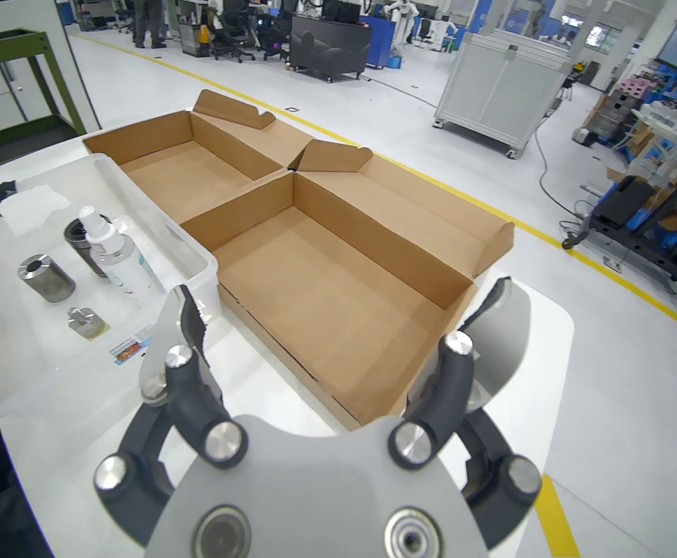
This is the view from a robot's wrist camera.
Looking at point (511, 344) and the grey wheeled cabinet located at (497, 89), the camera sits closer to point (511, 344).
Comparing point (311, 334) with point (348, 179), the object at greater depth is point (348, 179).
Going straight from point (348, 179) to the grey wheeled cabinet located at (497, 89) covers 2.85 m.
Point (215, 70) sits 3.13 m from the camera.
